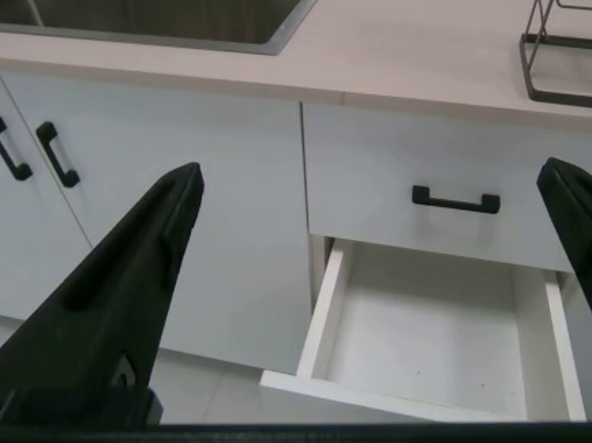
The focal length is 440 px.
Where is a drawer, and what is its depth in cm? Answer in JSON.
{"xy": [439, 345], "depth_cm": 70.5}
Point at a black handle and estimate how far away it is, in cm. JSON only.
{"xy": [45, 131], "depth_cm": 58.1}
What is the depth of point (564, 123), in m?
0.44
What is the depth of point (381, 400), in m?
0.47
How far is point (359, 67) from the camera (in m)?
0.50
